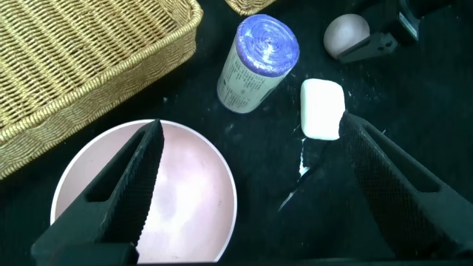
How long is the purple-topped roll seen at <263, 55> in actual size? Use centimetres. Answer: Probably 11.7 centimetres.
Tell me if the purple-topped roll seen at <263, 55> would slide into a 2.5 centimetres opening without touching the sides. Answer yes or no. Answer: no
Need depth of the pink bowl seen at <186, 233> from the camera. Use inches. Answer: Around 10.2 inches.
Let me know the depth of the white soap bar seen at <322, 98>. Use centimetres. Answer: Depth: 33.3 centimetres.
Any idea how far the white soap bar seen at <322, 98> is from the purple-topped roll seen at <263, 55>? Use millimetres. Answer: Approximately 153 millimetres.
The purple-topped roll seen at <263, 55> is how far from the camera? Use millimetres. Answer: Estimated at 217 millimetres.
